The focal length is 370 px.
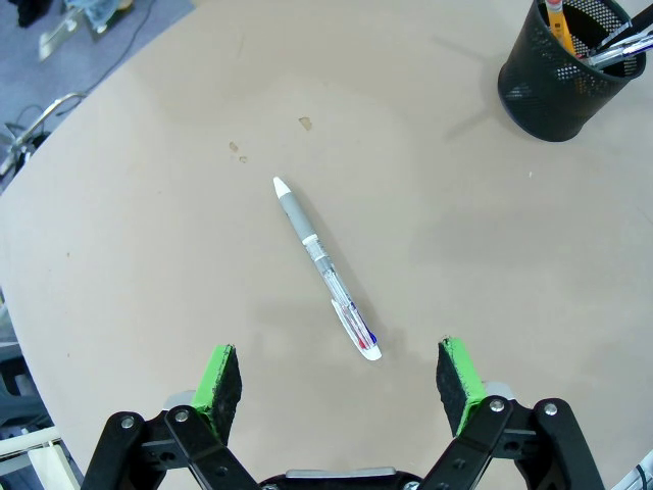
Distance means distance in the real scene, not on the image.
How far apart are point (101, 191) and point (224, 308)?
161 mm

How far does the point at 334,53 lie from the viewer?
268 millimetres

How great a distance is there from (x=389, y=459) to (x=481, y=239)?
16.7 centimetres

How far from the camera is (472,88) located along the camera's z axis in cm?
25.0

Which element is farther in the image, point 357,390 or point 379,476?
point 357,390

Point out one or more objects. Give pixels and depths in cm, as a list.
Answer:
- pen [324, 268]: 24.2 cm
- holder [564, 82]: 16.8 cm

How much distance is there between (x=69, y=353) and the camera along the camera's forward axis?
0.899 feet

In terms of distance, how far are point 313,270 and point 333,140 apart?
9.4cm

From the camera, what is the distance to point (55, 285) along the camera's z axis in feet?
0.930

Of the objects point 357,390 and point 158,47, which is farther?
point 158,47

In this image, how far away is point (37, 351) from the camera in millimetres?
281

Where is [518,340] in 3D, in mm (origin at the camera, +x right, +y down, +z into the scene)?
(133, 62, 226)

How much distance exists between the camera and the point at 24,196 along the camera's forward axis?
0.993 feet

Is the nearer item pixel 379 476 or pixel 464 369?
pixel 379 476

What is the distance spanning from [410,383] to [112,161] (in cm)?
30.4

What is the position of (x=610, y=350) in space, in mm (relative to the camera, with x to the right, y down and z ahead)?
(215, 76, 213)

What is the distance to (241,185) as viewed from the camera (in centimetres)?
26.6

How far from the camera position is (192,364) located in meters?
0.256
